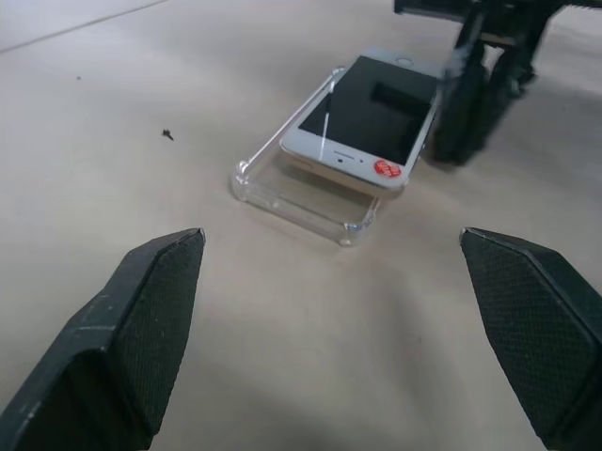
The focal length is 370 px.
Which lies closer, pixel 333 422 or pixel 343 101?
pixel 333 422

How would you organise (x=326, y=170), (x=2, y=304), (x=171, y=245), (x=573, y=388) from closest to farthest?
(x=573, y=388), (x=171, y=245), (x=2, y=304), (x=326, y=170)

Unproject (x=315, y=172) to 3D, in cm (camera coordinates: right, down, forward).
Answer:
(0.6, -2.3, 15.4)

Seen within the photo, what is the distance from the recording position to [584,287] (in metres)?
0.065

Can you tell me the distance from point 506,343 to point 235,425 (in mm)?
65

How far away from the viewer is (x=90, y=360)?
0.180 feet

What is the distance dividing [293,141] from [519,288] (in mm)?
105

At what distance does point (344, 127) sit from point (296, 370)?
0.351ft

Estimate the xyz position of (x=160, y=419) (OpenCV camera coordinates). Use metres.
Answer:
(-0.027, 0.037, 0.070)

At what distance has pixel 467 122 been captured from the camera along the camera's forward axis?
0.542 ft

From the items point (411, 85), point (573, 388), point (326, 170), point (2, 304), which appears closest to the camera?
point (573, 388)

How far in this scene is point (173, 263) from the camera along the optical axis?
0.079m

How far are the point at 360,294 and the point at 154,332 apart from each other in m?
0.072

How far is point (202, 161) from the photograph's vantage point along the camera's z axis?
0.158 metres

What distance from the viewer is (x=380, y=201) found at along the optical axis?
0.156 m

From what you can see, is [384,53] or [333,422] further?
[384,53]

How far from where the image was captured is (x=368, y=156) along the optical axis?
0.153 m

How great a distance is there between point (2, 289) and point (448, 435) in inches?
5.14

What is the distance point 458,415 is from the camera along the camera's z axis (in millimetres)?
97

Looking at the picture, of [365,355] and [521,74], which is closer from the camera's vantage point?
[365,355]

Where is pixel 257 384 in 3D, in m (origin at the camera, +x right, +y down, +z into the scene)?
(-0.012, 0.042, 0.098)

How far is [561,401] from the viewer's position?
0.063m

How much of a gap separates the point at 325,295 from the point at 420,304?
32 millimetres
